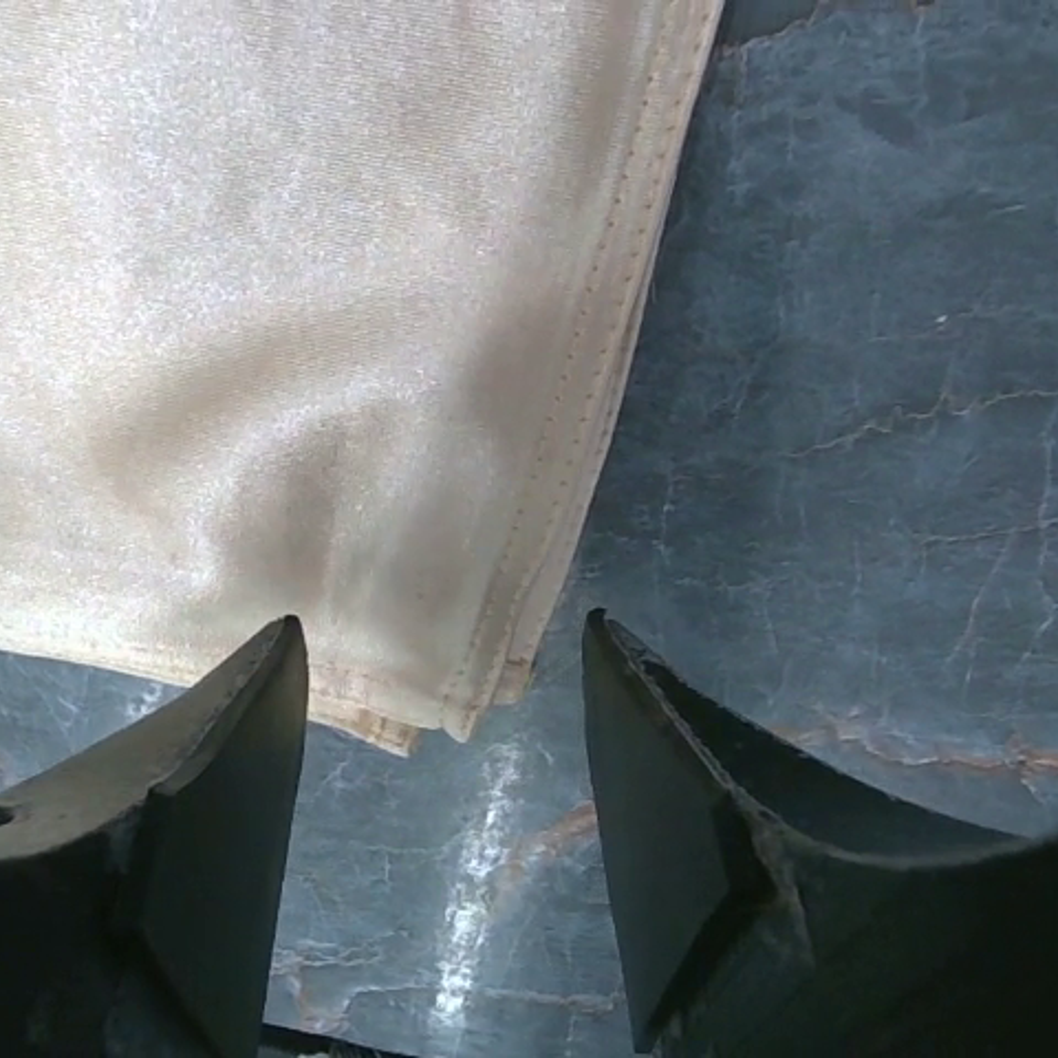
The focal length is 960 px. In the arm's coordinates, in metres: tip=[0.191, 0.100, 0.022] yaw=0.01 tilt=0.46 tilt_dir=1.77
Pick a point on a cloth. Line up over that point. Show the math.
Cloth: at (84, 314)
Where the gripper would land: (453, 591)
Gap right in the picture ≈ -0.059 m
Gap up in the picture ≈ 0.047 m
Picture right, in the arm's axes = (cos(yaw), sin(yaw)) = (cos(0.01), sin(0.01)) = (1.000, 0.010)
Picture up, in the arm's axes = (-sin(yaw), cos(yaw)) = (-0.010, 1.000)
Move = gap right × picture right + gap up × picture up = -0.059 × (1.000, 0.010) + 0.047 × (-0.010, 1.000) = (-0.059, 0.046) m
Goal = tip + move = (0.191, 0.100) + (-0.059, 0.046) = (0.132, 0.146) m
Length of the move = √((-0.059)² + 0.046²) = 0.075 m
Lined up to begin with (within 0.02 m)? 0.075 ≥ 0.02, so no
